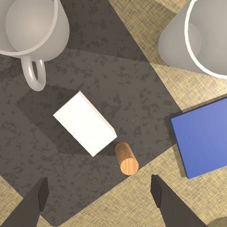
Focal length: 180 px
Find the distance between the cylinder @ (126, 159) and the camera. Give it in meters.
0.230 meters
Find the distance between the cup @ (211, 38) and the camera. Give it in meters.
0.248 meters
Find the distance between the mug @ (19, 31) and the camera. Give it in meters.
0.231 meters
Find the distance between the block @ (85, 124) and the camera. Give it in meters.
0.235 meters
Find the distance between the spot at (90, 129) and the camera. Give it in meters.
0.237 meters
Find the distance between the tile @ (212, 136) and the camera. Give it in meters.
0.293 meters
